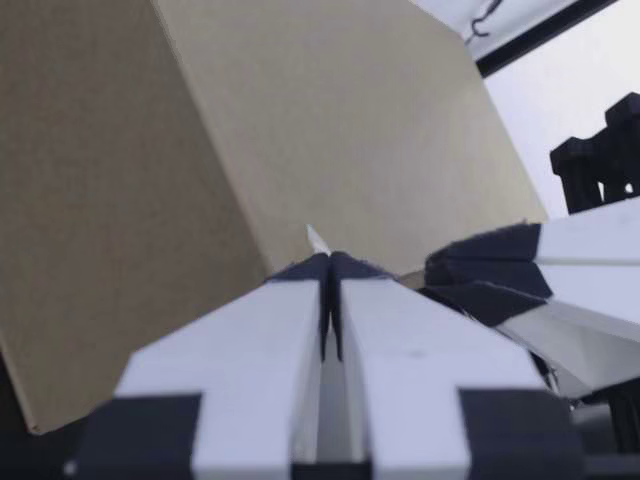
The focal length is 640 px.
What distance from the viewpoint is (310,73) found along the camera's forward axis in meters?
0.257

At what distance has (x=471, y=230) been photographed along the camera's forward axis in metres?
0.335

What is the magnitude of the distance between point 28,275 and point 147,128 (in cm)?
8.2

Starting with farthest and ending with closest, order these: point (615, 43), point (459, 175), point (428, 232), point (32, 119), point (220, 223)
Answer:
point (615, 43) → point (459, 175) → point (428, 232) → point (32, 119) → point (220, 223)

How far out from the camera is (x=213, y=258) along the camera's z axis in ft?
0.635

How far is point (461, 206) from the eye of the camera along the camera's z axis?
1.106ft

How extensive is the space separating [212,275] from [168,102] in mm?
55

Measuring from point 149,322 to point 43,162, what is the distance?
0.071m

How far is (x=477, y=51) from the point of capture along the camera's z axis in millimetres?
672

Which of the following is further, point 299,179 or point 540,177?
point 540,177

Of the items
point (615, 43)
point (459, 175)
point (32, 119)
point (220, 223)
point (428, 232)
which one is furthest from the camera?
point (615, 43)

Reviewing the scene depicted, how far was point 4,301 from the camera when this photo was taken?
0.800 ft

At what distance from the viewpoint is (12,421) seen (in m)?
0.242

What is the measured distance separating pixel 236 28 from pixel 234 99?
3.5 cm

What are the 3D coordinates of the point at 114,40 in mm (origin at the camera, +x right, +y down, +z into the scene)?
(-72, -63, 204)

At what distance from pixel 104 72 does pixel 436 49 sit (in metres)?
0.288

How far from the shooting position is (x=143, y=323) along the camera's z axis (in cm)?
21.2

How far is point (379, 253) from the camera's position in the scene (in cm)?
23.4

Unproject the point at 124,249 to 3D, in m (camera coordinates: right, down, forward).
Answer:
(-0.072, 0.004, 0.212)

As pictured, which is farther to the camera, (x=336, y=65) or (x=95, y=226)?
(x=336, y=65)

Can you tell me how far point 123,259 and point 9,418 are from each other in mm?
86

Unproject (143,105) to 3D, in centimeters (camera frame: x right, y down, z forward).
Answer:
(-6.2, -4.1, 20.1)

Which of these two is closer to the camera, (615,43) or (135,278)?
(135,278)
